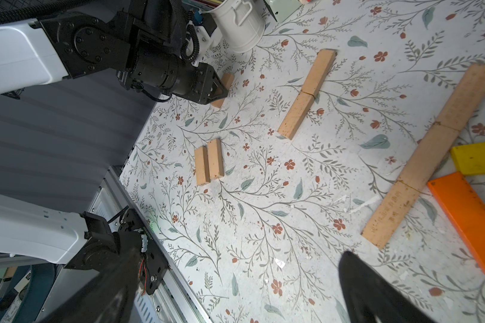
Question: If a robot cleared objects in order of distance from the camera, nearest first, would the white cup @ x=235, y=18 be cleared before the orange block @ x=477, y=226?
Answer: No.

Question: Working right-to-left across the frame, which of the orange block @ x=477, y=226 and the white cup @ x=235, y=18 gets handled last, the white cup @ x=235, y=18 or the orange block @ x=477, y=226?
Answer: The white cup.

Question: Measuring in pixels up from the bottom edge of the photo, is the orange block @ x=477, y=226 at a greater height than the white cup @ x=235, y=18?
Answer: No.

Question: Would a small move of the gripper to the camera's right take it farther from the orange block @ x=477, y=226?
Answer: No.

Question: If someone wrongly assumed the orange block @ x=477, y=226 and the white cup @ x=235, y=18 were equally far from the camera, would they underestimate or overestimate how big the orange block @ x=477, y=226 is compared with the white cup @ x=235, y=18?
Answer: Overestimate.

